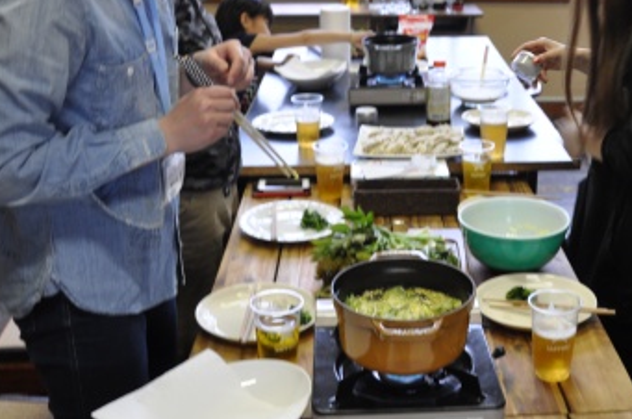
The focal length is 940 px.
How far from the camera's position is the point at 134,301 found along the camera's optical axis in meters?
1.68

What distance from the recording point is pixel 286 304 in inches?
69.4

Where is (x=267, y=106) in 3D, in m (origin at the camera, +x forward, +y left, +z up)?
(3.19, 0.16, 0.35)

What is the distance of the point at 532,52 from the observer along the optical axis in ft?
10.0

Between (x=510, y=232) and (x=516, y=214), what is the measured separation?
0.07 meters

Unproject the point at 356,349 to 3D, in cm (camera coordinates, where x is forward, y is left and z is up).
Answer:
(134, -6, -20)

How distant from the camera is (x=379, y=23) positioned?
4.73 meters

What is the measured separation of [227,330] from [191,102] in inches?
16.5

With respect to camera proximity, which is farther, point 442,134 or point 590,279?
point 442,134

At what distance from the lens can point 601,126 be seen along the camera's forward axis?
2.14 m

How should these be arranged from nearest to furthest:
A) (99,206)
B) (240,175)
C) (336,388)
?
(336,388) → (99,206) → (240,175)

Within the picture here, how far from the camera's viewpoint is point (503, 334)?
1696mm

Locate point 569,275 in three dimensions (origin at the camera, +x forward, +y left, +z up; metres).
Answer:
(1.91, -0.53, -0.14)

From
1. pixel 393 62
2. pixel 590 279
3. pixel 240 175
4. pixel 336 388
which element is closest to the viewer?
pixel 336 388

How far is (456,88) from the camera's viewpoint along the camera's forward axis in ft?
10.5

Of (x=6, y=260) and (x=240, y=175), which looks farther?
(x=240, y=175)

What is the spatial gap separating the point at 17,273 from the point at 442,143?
4.27ft

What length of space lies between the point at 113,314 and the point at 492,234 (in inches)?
29.5

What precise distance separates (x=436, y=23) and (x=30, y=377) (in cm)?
378

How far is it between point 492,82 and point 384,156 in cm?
88

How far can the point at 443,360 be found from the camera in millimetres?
1330

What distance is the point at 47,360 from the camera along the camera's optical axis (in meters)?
1.69

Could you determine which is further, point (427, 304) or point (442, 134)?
point (442, 134)
